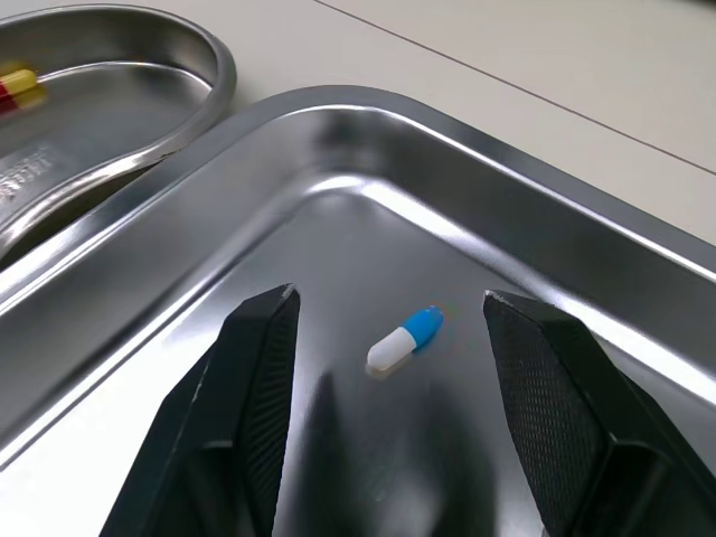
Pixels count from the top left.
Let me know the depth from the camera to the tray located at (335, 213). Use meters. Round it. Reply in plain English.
From the lens, the tray located at (335, 213) is about 0.16 m away.
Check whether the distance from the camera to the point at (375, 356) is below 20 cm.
Yes
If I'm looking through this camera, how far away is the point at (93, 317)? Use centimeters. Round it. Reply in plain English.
The point at (93, 317) is at a depth of 12 cm.
